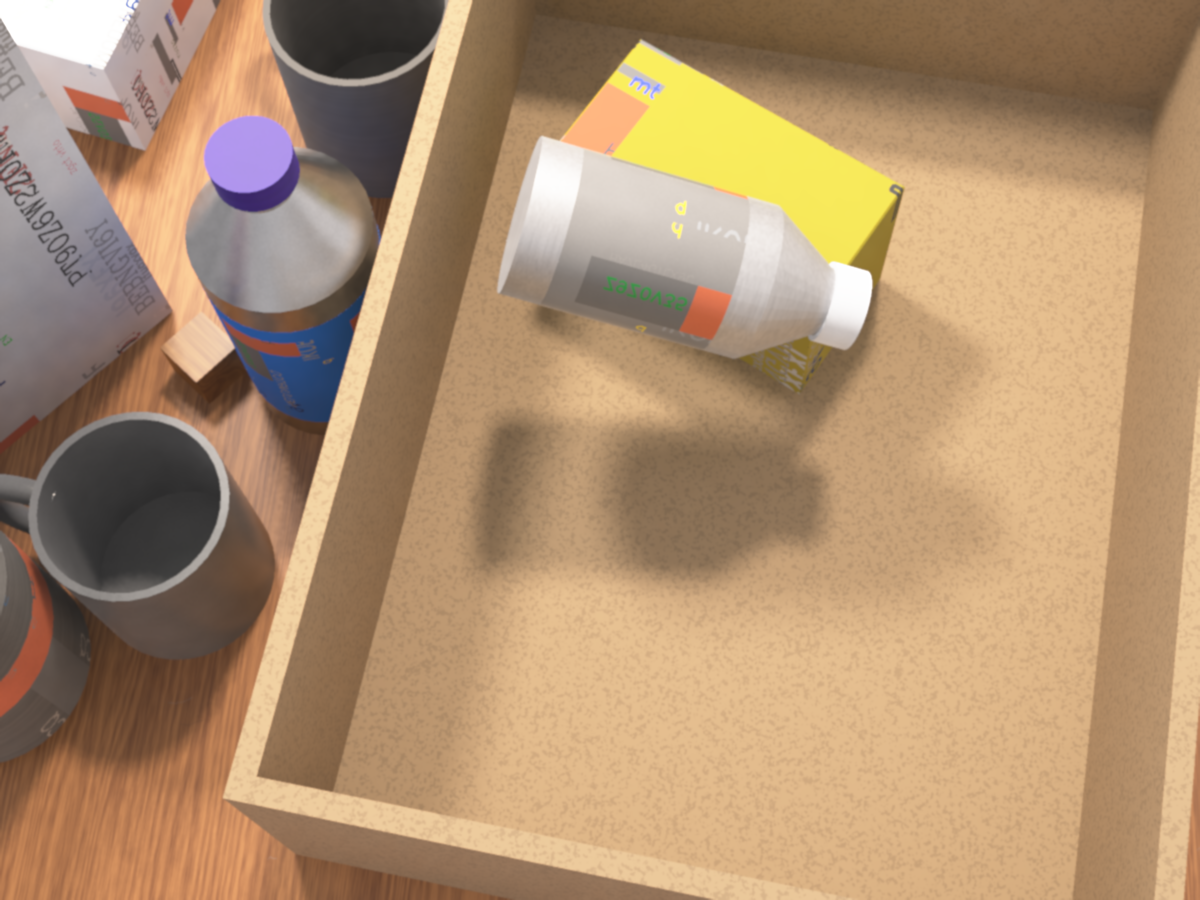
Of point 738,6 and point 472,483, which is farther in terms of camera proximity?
point 738,6

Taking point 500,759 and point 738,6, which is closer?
point 500,759

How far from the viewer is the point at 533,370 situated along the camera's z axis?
72.6cm

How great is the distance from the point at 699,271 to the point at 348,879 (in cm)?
26.7

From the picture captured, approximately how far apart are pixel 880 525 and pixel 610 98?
0.204 metres

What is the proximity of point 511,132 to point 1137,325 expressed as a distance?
0.285 meters

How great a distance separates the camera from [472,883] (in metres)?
0.626

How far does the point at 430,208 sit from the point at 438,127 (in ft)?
0.101

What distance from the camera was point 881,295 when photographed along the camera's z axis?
0.734 metres

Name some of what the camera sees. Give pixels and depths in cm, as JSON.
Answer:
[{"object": "mug", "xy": [145, 531], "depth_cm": 70.3}]

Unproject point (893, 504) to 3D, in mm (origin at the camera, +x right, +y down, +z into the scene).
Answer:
(120, 22, 699)

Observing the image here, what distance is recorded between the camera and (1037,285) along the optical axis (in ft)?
2.407

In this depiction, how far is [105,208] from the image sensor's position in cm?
65.7

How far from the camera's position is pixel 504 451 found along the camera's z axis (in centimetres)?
71.2

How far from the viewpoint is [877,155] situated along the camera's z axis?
2.492ft

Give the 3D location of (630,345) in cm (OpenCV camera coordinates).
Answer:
(1.3, -4.5, 72.9)

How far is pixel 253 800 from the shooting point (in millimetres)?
545

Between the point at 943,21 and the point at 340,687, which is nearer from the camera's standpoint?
the point at 340,687
